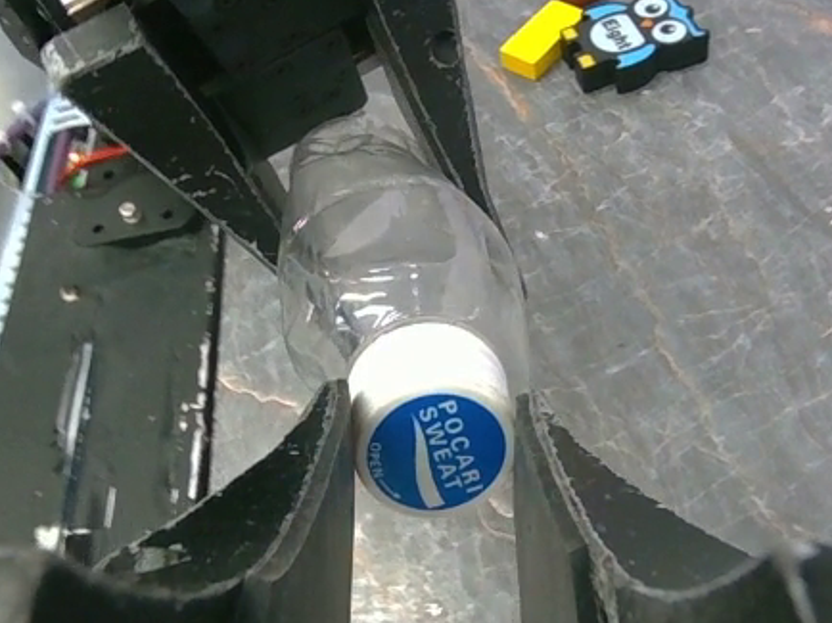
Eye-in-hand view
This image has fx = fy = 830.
Query: What is the depth gap between the gripper fingertips and the bottle located at x=403, y=299, along the approach direction only?
Result: Along the gripper's pointing direction, the bottle located at x=403, y=299 lies ahead of the fingertips by 0.025 m.
Query: The owl sticker, relative to the gripper: left side or right side?
Result: Aligning the TCP with the owl sticker requires a shift to the right.
Query: How far does the cap located at x=432, y=405 sit from the gripper fingertips?
Result: Measured from the fingertips, the cap located at x=432, y=405 is 0.010 m away.
